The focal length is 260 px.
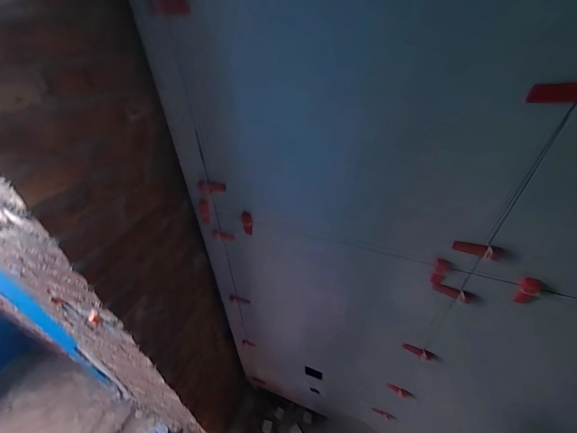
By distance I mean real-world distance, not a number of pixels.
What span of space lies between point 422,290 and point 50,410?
76.97 inches

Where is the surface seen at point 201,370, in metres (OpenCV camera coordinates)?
(-0.338, 0.600, 0.993)

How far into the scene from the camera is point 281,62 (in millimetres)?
784

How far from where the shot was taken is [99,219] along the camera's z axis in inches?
19.60

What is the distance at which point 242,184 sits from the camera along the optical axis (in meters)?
0.872

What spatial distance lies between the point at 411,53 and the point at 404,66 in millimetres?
30

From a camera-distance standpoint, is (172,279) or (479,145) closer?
(479,145)

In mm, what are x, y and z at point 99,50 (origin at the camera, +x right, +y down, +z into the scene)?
(-314, -276, 425)

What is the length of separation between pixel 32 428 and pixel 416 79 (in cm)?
225.7

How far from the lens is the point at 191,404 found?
0.955 metres

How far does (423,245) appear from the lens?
1.758 feet

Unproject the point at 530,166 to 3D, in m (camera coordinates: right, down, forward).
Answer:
(0.352, -0.073, 0.371)

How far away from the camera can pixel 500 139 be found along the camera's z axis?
418 millimetres

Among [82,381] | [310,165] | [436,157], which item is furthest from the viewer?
[82,381]

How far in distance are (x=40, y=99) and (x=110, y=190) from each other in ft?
0.586

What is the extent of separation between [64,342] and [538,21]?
177.6 centimetres

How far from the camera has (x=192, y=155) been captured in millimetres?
603

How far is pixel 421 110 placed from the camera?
0.593 m

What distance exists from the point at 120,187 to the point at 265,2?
0.649 meters

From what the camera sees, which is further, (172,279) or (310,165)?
(310,165)

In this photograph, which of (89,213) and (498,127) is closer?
(498,127)

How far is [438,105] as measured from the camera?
55.7cm

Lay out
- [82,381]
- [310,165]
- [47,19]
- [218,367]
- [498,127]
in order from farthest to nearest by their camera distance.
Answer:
[82,381], [218,367], [310,165], [498,127], [47,19]
